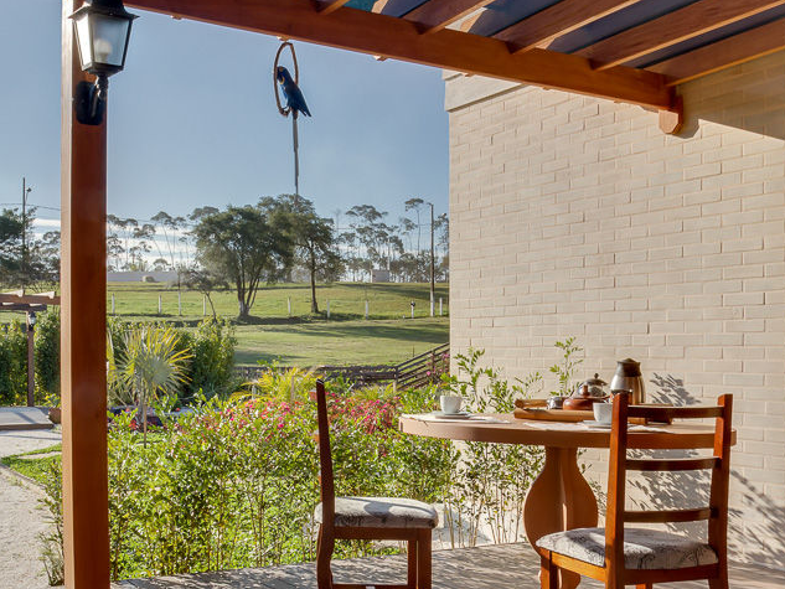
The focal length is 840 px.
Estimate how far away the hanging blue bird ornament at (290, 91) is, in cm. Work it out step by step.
Opposite edges: (277, 66), (297, 113)
True size ≈ 22.5 cm
Size in the image = √((297 − 277)² + (113 − 66)²) = 51 px
Distance from the camera = focal length × true size ÷ size in the image = 840 × 22.5 ÷ 51 = 370.6 cm
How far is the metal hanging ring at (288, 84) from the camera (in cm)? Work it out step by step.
Opposite edges: (280, 42), (297, 117)
True size ≈ 33.4 cm
Size in the image = √((297 − 280)² + (117 − 42)²) = 77 px
Distance from the camera = focal length × true size ÷ size in the image = 840 × 33.4 ÷ 77 = 364.4 cm
